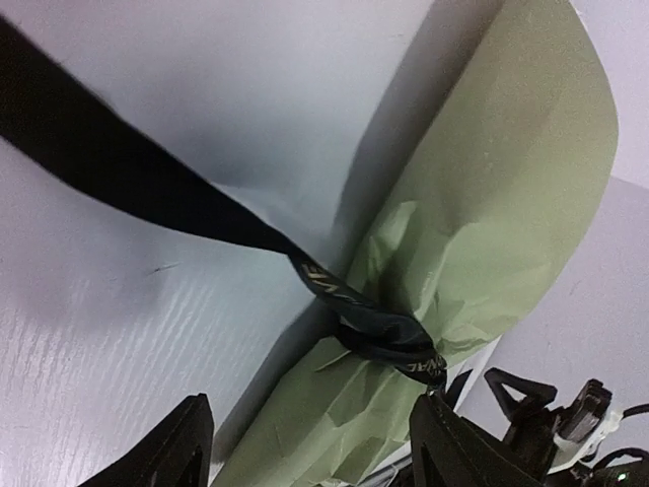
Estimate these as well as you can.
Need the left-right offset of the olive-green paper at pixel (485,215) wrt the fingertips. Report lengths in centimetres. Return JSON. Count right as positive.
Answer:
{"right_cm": 7.0}
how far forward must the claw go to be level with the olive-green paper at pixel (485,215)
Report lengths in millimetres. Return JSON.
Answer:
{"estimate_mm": 62}
